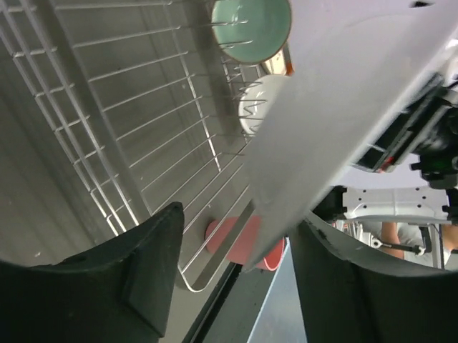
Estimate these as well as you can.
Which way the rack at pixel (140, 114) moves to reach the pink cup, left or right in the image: right.
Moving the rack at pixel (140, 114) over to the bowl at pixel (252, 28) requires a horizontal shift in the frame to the right.
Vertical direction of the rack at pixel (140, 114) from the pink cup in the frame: up
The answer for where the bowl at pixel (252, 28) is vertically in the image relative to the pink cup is up.
